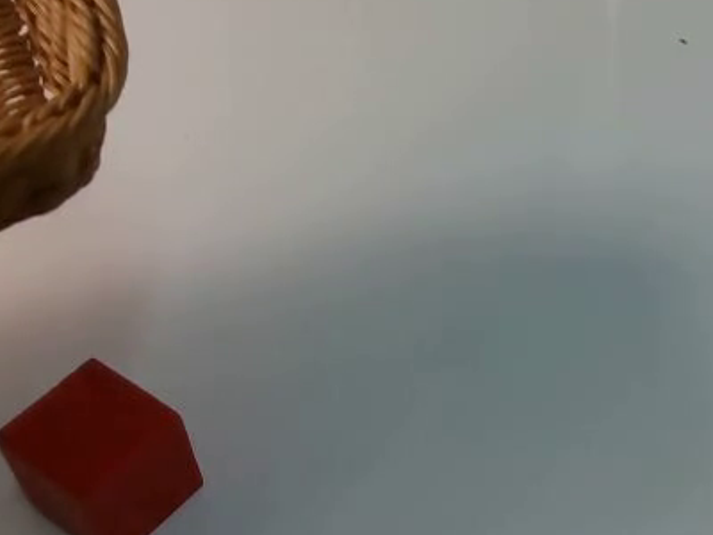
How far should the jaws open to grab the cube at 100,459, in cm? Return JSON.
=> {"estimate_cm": 6.8}
